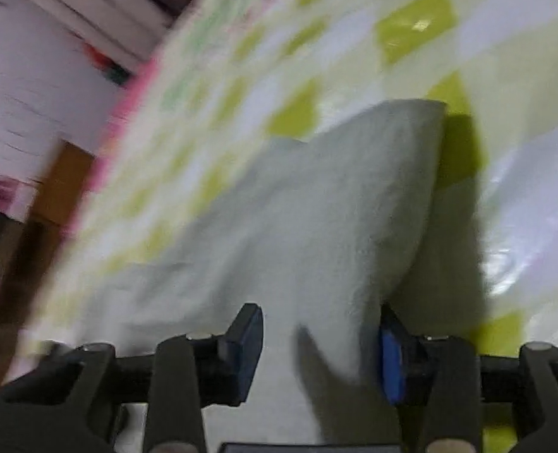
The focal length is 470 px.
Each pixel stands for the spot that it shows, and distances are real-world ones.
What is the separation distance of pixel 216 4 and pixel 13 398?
98.2 centimetres

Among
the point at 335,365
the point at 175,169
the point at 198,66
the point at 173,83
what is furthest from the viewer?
the point at 173,83

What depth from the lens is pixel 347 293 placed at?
0.443 ft

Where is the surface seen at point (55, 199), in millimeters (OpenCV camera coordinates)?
(-868, -97, 1683)

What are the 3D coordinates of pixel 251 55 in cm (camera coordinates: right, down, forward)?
(-3.2, -18.9, 49.6)

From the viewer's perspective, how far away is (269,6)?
0.544 meters

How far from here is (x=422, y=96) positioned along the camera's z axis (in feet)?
0.691

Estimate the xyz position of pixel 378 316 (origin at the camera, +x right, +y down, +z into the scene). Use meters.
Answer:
(0.027, 0.025, 0.127)

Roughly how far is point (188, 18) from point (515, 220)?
4.135 feet

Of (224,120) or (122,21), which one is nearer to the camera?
(224,120)

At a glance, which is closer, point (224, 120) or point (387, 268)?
point (387, 268)

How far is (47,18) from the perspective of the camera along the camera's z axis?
238.6 cm

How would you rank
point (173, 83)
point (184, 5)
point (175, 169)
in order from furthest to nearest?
point (184, 5) > point (173, 83) > point (175, 169)

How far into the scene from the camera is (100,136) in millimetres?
2427

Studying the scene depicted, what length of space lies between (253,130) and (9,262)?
1538mm

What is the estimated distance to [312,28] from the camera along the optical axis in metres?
0.390

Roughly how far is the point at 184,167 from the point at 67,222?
1367 mm

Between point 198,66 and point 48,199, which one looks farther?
point 48,199

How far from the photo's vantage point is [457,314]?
14.3 cm

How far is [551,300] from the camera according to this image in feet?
0.382

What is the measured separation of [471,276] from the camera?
14.5 cm

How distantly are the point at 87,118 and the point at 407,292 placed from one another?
101.24 inches

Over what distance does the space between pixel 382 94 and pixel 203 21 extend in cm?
81.7
